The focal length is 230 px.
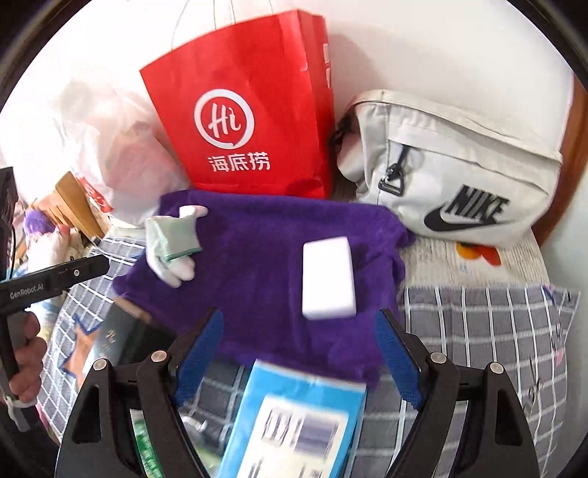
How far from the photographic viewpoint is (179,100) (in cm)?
21.5

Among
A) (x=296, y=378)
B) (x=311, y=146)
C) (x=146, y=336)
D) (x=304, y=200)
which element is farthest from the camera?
(x=304, y=200)

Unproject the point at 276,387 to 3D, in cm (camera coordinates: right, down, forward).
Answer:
(-1.7, 10.2, 14.7)

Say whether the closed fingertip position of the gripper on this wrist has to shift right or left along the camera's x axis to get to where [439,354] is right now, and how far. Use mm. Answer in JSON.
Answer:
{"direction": "right", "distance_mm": 53}

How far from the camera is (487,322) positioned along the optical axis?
0.194 m

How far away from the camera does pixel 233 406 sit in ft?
0.609

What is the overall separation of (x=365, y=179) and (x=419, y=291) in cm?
15.8

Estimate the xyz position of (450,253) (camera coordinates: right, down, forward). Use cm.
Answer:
(20.9, 0.4, 26.3)

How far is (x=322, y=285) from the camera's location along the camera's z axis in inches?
8.64

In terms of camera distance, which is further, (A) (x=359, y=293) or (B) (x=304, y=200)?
(B) (x=304, y=200)

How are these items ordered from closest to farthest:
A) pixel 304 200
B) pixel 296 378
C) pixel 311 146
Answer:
pixel 296 378 < pixel 311 146 < pixel 304 200

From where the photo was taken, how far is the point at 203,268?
11.49 inches

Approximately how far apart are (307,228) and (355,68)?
0.254m

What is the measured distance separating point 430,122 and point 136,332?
15.27 inches

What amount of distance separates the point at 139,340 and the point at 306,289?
0.629 ft

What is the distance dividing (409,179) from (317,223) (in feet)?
0.437

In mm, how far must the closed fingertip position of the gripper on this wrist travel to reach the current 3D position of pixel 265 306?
127

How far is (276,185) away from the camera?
0.994ft

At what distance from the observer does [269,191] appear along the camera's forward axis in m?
0.315

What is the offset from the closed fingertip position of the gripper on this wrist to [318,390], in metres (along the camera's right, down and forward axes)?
(0.013, 0.065, 0.012)

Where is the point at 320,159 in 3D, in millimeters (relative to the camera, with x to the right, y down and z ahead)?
(26, -112, 264)

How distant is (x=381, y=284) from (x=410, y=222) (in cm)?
10.6

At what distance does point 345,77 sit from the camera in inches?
10.18

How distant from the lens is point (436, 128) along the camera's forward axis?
186mm

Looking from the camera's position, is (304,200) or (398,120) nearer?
(398,120)

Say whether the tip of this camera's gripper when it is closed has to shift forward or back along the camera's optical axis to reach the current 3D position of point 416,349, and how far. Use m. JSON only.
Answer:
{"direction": "back", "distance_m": 0.056}

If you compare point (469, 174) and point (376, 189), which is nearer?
point (469, 174)
